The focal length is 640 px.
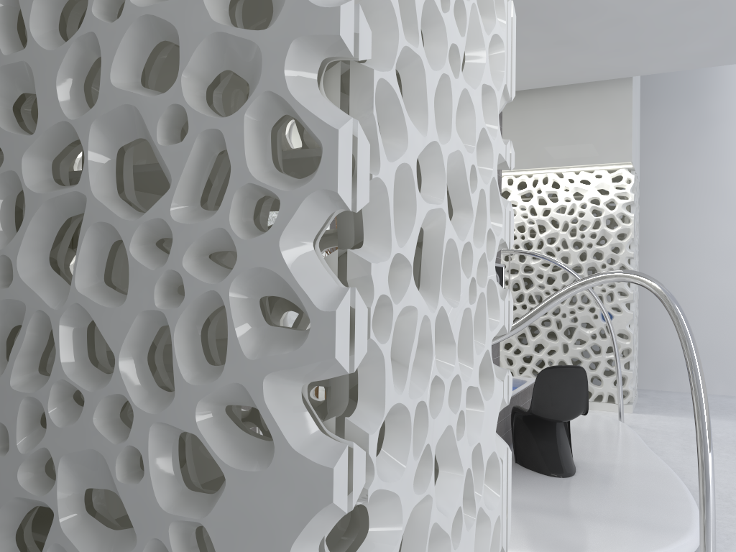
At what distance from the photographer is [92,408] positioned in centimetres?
129

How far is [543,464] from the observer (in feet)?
16.0

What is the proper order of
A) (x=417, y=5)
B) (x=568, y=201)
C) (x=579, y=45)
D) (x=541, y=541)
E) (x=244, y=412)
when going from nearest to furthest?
(x=417, y=5) → (x=244, y=412) → (x=541, y=541) → (x=579, y=45) → (x=568, y=201)

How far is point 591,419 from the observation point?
22.6 ft

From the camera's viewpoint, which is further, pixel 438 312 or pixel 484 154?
pixel 484 154

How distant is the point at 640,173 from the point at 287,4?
10.1 metres

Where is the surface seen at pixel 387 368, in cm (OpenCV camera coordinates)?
(4, 18, 123)

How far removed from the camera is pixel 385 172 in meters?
1.22

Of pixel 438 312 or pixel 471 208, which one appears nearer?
pixel 438 312

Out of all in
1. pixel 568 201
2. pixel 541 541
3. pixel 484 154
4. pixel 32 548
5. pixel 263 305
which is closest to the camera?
pixel 263 305

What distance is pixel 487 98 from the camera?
196 centimetres

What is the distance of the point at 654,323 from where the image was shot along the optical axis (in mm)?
9982

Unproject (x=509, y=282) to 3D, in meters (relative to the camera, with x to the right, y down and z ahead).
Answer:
(1.66, 0.08, 7.51)

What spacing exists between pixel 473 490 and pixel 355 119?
1.13m

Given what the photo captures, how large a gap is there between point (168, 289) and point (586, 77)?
23.4 feet

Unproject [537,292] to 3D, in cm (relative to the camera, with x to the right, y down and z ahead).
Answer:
(228, 22, 859)

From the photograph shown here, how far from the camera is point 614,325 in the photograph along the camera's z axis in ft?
26.7

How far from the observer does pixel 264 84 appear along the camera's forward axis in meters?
1.12

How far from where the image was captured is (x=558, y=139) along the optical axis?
26.6 feet

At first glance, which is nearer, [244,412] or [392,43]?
[392,43]

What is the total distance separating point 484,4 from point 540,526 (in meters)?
3.02

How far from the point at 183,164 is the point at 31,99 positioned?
619 millimetres

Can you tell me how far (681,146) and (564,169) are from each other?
9.00 feet
